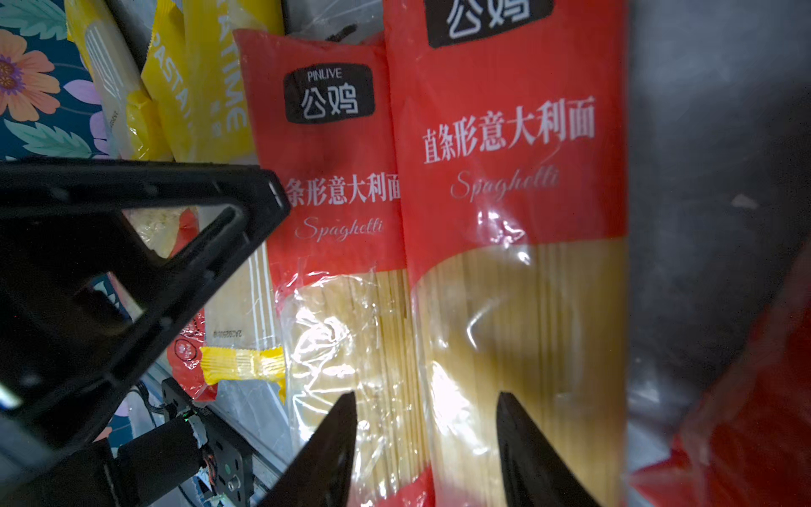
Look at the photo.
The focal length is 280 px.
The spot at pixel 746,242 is 0 cm above the table.
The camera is 13 cm above the table.
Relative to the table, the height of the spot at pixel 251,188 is 8 cm.
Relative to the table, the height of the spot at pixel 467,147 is 3 cm.
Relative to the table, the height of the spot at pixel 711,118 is 0 cm.
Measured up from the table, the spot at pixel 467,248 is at 3 cm.
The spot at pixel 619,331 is 2 cm above the table.
